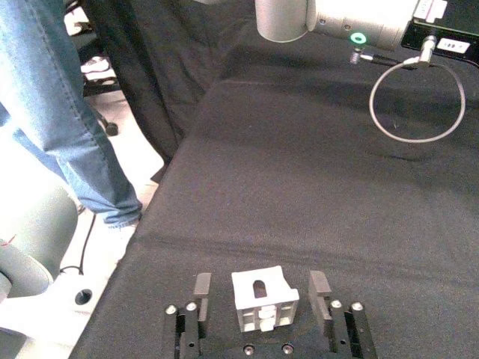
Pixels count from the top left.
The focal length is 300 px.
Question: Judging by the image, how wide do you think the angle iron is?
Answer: 0.035 m

